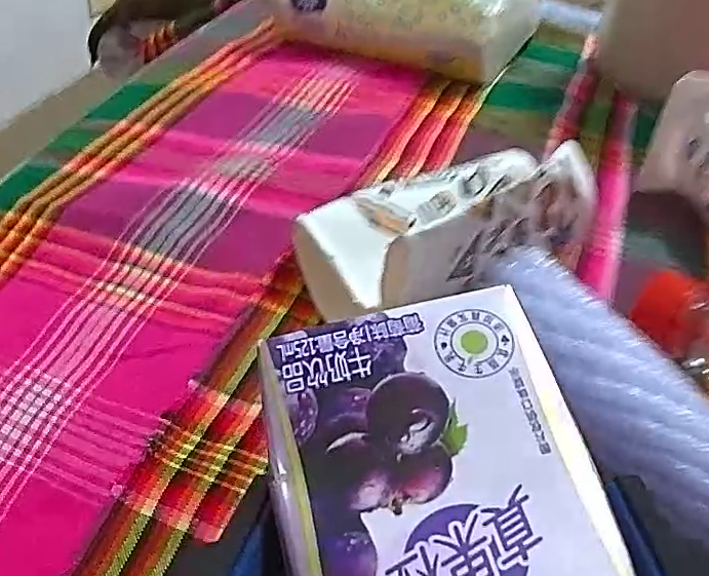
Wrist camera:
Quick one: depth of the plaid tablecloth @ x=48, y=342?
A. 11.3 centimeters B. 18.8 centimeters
B.

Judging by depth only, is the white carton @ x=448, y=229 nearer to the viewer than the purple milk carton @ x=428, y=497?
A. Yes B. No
B.

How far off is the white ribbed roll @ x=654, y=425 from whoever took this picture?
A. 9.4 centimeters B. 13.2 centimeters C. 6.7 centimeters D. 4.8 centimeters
B.

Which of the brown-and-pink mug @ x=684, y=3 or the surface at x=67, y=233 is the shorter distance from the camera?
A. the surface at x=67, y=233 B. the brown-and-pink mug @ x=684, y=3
A.

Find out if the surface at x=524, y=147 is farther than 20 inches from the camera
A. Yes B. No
B.

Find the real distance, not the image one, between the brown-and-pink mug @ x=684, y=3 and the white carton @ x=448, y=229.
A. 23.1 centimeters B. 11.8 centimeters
A.

